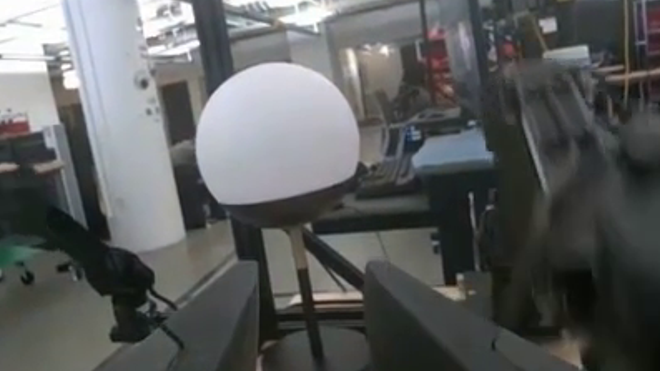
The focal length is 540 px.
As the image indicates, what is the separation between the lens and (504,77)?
17.22 inches

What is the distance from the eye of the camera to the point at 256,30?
497.0 cm

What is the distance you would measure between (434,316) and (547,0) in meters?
1.619

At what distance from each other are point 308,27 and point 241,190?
182.63 inches

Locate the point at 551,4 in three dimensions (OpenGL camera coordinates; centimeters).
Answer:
(58.0, 48.2, -151.9)

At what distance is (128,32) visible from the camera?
406.2 cm

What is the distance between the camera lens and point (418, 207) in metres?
1.297

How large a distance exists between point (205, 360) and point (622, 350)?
0.212 m

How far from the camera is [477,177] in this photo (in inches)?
47.48

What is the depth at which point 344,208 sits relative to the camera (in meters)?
1.372

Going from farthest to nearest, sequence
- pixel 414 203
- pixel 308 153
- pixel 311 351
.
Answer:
1. pixel 414 203
2. pixel 311 351
3. pixel 308 153

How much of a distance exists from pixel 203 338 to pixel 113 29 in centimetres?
442.2

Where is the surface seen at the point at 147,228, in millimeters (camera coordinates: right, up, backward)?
(-1502, -355, -4283)

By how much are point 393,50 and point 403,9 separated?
44.3 cm

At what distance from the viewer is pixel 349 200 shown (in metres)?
1.414

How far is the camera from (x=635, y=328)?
0.707ft

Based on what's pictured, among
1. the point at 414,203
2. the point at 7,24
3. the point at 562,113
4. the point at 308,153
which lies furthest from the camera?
the point at 7,24

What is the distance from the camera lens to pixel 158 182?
4269 millimetres

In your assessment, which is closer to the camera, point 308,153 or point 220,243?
point 308,153

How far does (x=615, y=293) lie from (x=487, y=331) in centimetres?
16.5

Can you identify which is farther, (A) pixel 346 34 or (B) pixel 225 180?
(A) pixel 346 34

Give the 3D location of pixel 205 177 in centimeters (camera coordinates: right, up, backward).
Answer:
(-14.9, 1.0, -62.8)

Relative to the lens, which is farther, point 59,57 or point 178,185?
point 59,57
